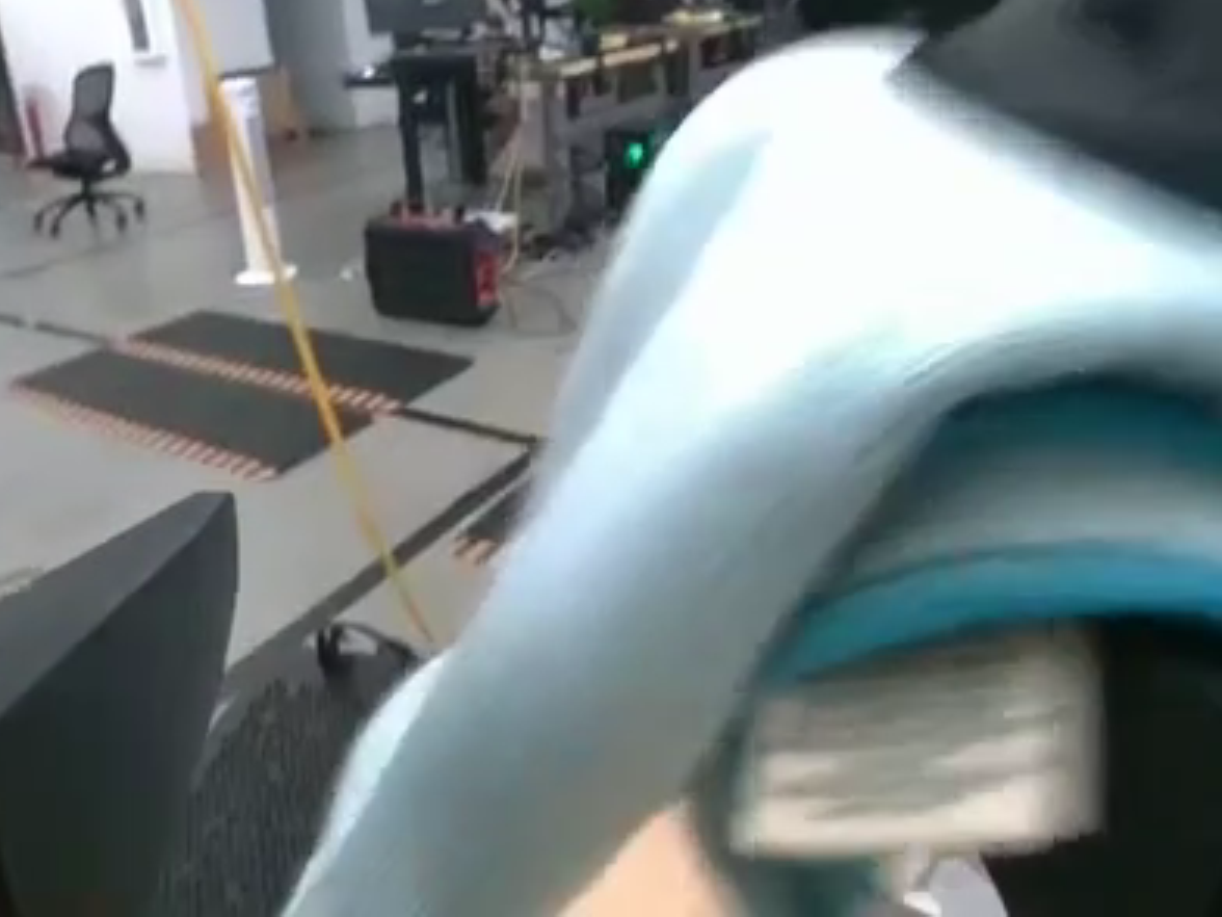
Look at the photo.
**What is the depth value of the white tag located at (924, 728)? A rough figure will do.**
8 cm.

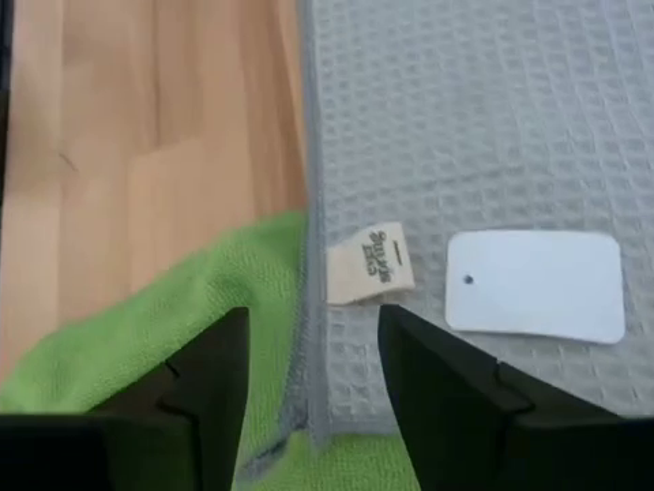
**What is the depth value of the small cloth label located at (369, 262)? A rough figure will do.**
18 cm.

